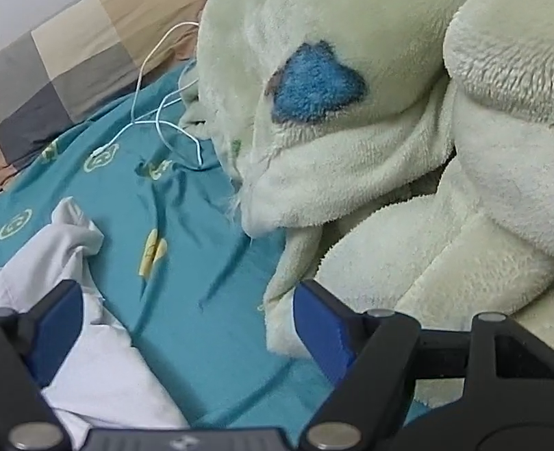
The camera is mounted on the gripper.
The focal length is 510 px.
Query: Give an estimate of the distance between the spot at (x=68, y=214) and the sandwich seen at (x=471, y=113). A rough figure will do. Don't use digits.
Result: Not in view
Query: From where the camera is, is the soft checked pillow seen at (x=76, y=66) the more distant one compared to the spot at (x=266, y=153)?
Result: Yes
